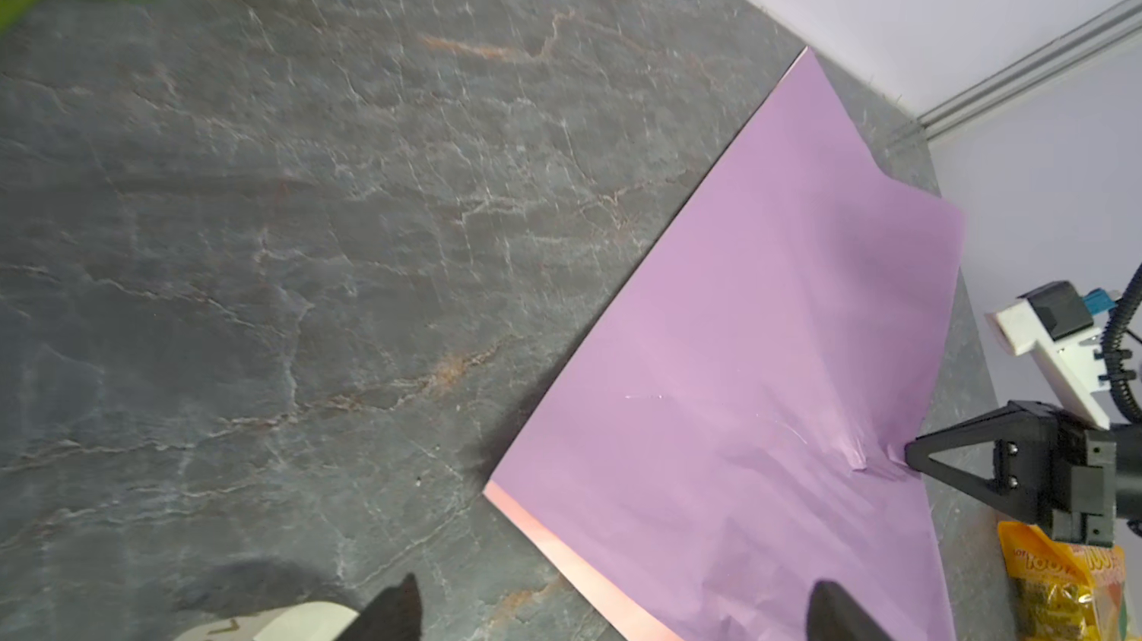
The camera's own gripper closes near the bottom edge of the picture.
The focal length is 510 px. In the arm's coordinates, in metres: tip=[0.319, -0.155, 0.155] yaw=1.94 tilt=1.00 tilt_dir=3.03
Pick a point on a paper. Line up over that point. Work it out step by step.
Paper: at (700, 475)
Going straight down, the gripper lands at: (384, 582)
Offset right in the picture: about 0.169 m
Offset up in the picture: about 0.046 m
Picture right, in the arm's axes = (cos(yaw), sin(yaw)) = (cos(1.94), sin(1.94)) = (-0.361, 0.933)
Picture up, in the arm's axes = (-sin(yaw), cos(yaw)) = (-0.933, -0.361)
Move = offset right * picture right + offset up * picture up = 0.169 * (-0.361, 0.933) + 0.046 * (-0.933, -0.361) = (-0.104, 0.141) m
New position = tip + move = (0.319, -0.155) + (-0.104, 0.141) = (0.215, -0.014) m
Distance to move = sqrt((-0.104)^2 + 0.141^2) = 0.175 m
Lined up already (within 0.02 m)? 0.175 >= 0.02, so no
